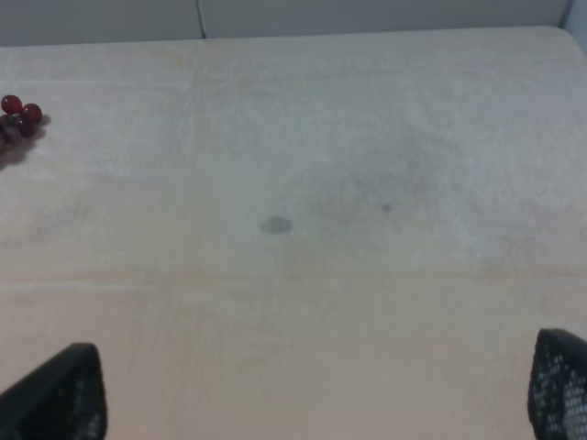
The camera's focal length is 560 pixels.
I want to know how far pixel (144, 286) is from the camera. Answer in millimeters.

425 millimeters

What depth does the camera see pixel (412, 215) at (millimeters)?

471 millimeters

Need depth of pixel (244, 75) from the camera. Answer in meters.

0.601 meters

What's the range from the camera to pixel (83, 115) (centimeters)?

55.8 centimeters

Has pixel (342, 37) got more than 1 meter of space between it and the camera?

No

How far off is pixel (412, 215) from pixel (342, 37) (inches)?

10.9 inches

